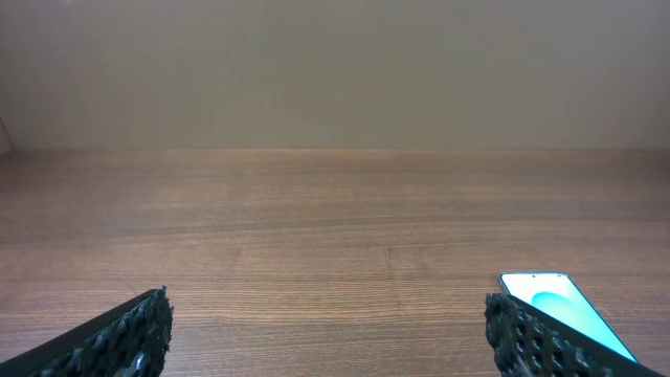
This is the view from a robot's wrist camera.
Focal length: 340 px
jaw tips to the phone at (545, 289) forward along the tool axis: 18 cm
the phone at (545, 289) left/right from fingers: right: 20 cm
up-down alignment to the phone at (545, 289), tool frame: down: 16 cm
